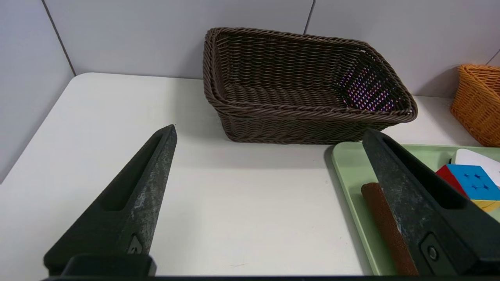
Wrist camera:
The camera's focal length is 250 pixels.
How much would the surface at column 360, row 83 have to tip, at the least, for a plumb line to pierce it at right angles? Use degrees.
77
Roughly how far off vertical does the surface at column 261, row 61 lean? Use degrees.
6
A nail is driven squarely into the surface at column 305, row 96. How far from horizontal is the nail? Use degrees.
88
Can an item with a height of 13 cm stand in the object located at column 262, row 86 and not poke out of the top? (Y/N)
N
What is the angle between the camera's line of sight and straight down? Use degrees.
43
